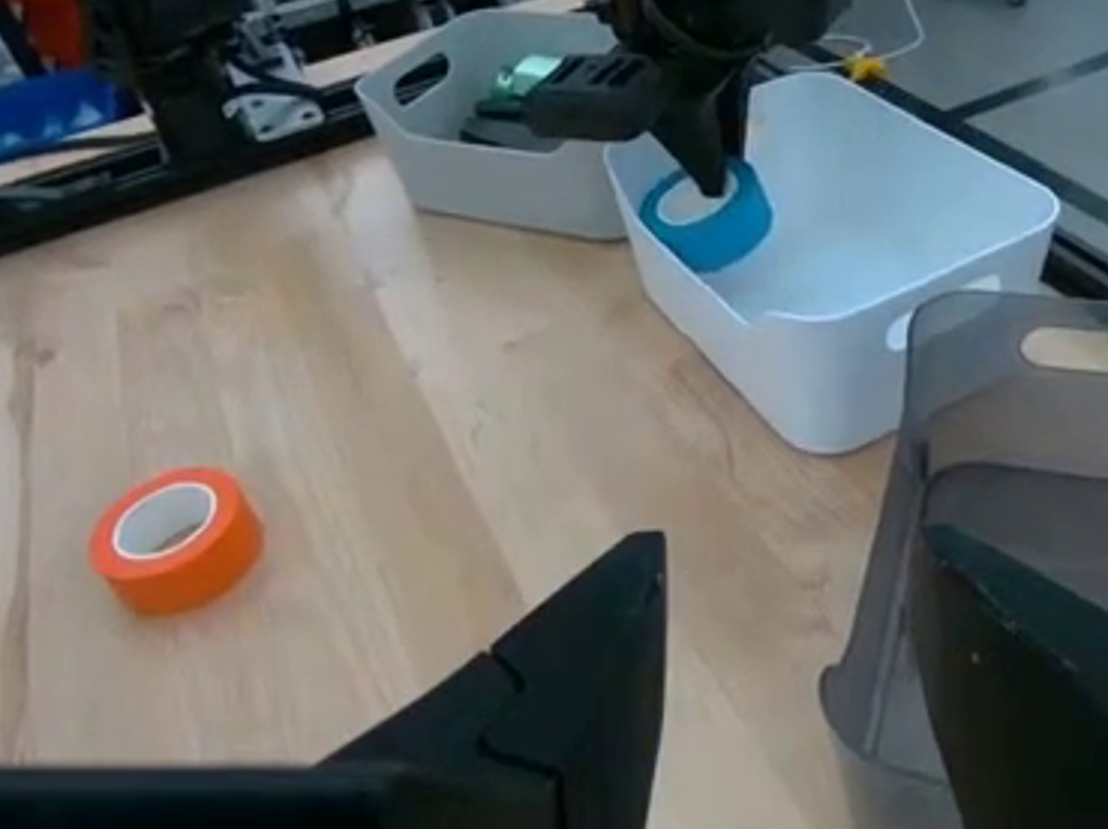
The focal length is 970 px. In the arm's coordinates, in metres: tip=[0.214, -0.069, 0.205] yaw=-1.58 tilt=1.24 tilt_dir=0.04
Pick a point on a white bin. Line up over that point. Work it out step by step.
White bin: pixel (911, 223)
Where the gripper would land: below the image
Offset right in the image ≈ 0.080 m
Offset up in the image ≈ 0.373 m
Image right, in the arm's axes = (cos(yaw), sin(yaw)) = (cos(-1.58), sin(-1.58)) = (-0.009, -1.000)
Image up, in the arm's axes = (-sin(yaw), cos(yaw)) = (1.000, -0.009)
Move = offset right × image right + offset up × image up = 0.080 × (-0.009, -1.000) + 0.373 × (1.000, -0.009) = (0.372, -0.083) m
New position = tip + move = (0.214, -0.069) + (0.372, -0.083) = (0.586, -0.152) m
Distance to move = √(0.372² + (-0.083)²) = 0.381 m
Lined up before the move (within 0.02 m)? 0.381 ≥ 0.02, so no
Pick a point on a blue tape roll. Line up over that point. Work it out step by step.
Blue tape roll: pixel (710, 244)
Where the gripper would land: below the image
Offset right in the image ≈ -0.024 m
Offset up in the image ≈ 0.347 m
Image right, in the arm's axes = (cos(yaw), sin(yaw)) = (cos(-1.58), sin(-1.58)) = (-0.009, -1.000)
Image up, in the arm's axes = (-sin(yaw), cos(yaw)) = (1.000, -0.009)
Move = offset right × image right + offset up × image up = -0.024 × (-0.009, -1.000) + 0.347 × (1.000, -0.009) = (0.347, 0.021) m
New position = tip + move = (0.214, -0.069) + (0.347, 0.021) = (0.561, -0.048) m
Distance to move = √(0.347² + 0.021²) = 0.348 m
Lined up before the move (within 0.02 m)? 0.348 ≥ 0.02, so no
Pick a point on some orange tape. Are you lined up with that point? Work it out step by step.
Orange tape: pixel (178, 539)
Where the gripper would land: below the image
Offset right in the image ≈ -0.266 m
Offset up in the image ≈ 0.213 m
Image right, in the arm's axes = (cos(yaw), sin(yaw)) = (cos(-1.58), sin(-1.58)) = (-0.009, -1.000)
Image up, in the arm's axes = (-sin(yaw), cos(yaw)) = (1.000, -0.009)
Move = offset right × image right + offset up × image up = -0.266 × (-0.009, -1.000) + 0.213 × (1.000, -0.009) = (0.215, 0.264) m
New position = tip + move = (0.214, -0.069) + (0.215, 0.264) = (0.429, 0.195) m
Distance to move = √(0.215² + 0.264²) = 0.340 m
Lined up (within 0.02 m)? 0.340 ≥ 0.02, so no
